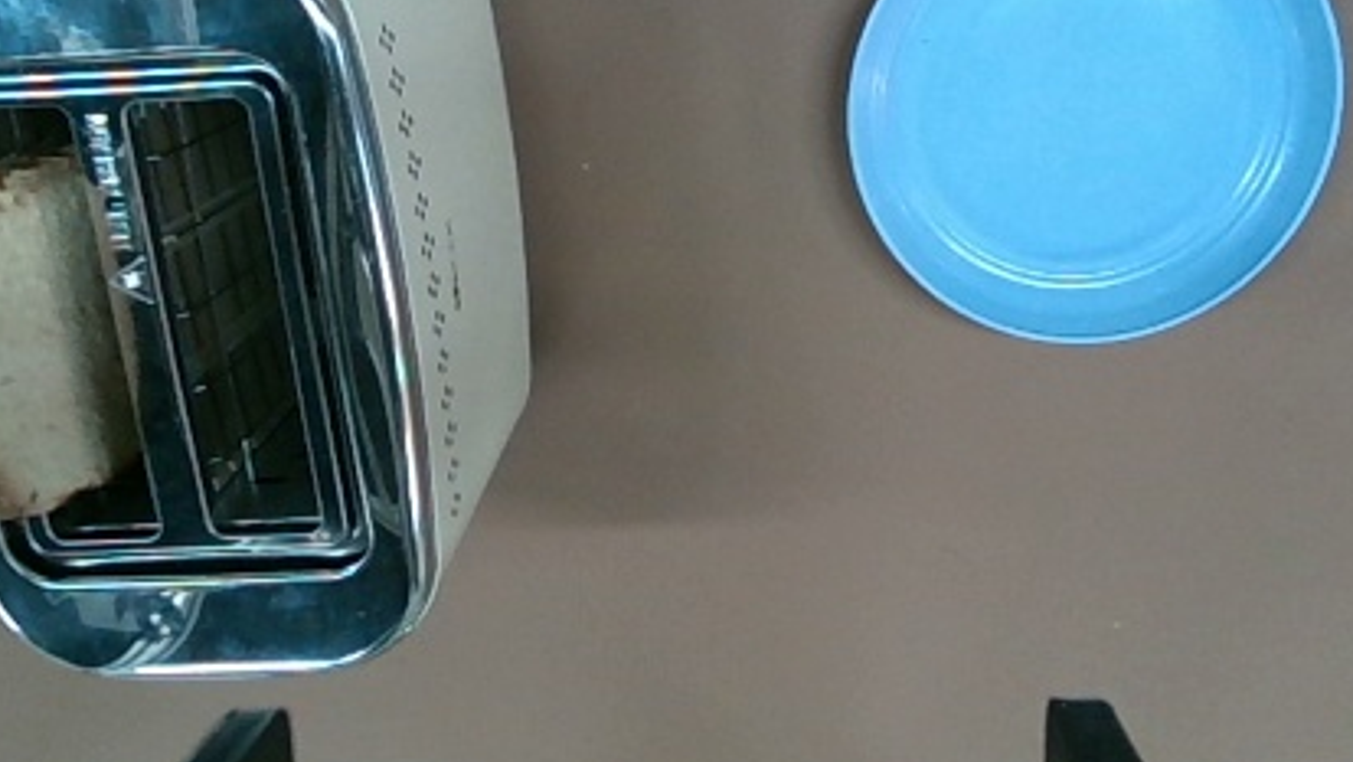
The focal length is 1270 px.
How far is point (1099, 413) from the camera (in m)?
0.577
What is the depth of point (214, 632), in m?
0.406
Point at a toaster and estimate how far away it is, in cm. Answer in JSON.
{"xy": [266, 63], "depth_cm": 34.8}
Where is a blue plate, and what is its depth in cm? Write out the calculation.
Location: (1099, 63)
Endpoints: (851, 101), (1341, 101)
Size in pixels = 1341 - 851 = 490 px
True size ≈ 19.8 cm
Depth = focal length * true size / size in pixels = 1270 * 19.8 / 490 = 51.3 cm
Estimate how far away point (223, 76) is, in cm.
34.8
